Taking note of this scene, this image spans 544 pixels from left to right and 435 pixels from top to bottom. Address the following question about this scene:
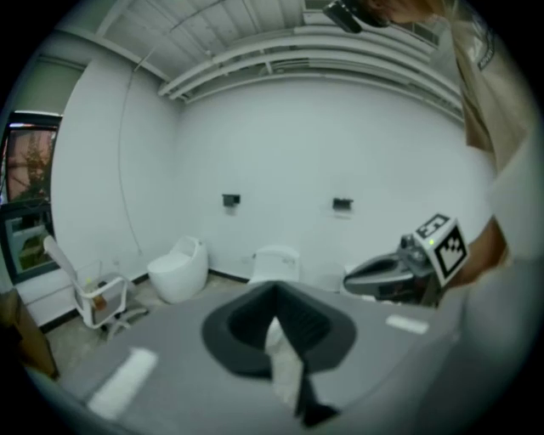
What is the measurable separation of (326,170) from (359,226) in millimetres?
631

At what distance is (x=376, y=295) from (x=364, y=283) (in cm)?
2.6

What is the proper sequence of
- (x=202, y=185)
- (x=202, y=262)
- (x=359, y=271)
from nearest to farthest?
(x=359, y=271) < (x=202, y=262) < (x=202, y=185)

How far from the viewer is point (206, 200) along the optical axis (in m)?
1.44

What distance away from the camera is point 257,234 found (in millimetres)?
1358

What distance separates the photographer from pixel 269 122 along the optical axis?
1.13 metres

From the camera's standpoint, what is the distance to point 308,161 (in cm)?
112.4

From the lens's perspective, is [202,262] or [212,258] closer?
[202,262]

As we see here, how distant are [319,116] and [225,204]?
1.30m

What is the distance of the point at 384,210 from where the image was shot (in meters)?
1.02

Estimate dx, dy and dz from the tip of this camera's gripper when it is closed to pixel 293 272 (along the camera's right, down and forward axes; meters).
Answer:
(0.157, 0.385, 0.873)

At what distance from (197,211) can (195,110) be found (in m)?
1.44

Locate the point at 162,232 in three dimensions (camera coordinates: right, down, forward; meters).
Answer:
(-1.521, 0.194, 1.433)

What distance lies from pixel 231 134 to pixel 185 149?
2.425ft

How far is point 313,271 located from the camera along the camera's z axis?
50.47 inches

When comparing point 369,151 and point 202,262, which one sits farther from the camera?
point 202,262

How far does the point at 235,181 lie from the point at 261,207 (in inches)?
15.88

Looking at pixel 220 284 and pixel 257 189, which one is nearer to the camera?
pixel 257 189

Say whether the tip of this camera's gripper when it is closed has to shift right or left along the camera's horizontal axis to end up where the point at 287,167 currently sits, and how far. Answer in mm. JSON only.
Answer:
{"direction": "right", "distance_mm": 131}

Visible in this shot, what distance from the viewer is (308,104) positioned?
1.02 meters

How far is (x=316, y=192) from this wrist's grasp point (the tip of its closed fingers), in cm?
115.9

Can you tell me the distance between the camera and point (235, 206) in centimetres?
136.4

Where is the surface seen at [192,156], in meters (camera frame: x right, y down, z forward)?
(-1.044, -0.798, 1.398)

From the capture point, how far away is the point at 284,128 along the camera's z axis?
3.659ft

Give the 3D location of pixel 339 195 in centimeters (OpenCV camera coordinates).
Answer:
(62.2, -21.2, 111.3)

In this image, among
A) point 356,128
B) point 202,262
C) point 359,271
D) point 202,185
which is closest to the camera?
point 359,271

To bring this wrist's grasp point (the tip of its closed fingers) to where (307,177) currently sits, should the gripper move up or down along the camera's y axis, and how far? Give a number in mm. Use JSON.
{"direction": "up", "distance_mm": 443}
